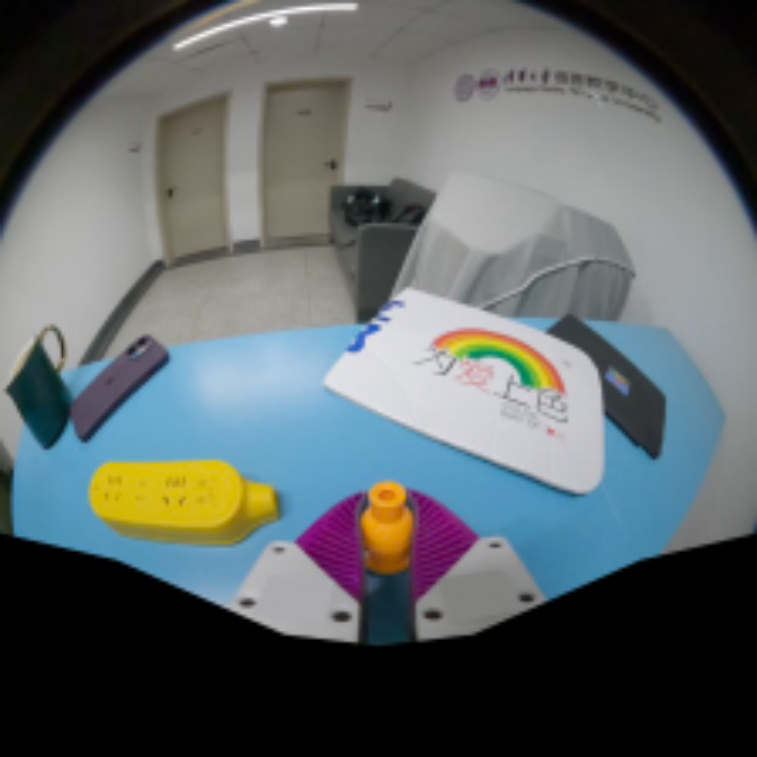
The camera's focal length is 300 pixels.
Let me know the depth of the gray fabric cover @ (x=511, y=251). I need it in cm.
Close to 58.8 cm.
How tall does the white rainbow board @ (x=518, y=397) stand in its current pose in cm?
It stands 2.0 cm high.
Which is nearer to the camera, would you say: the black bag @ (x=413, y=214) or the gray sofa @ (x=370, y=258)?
The closer one is the gray sofa.
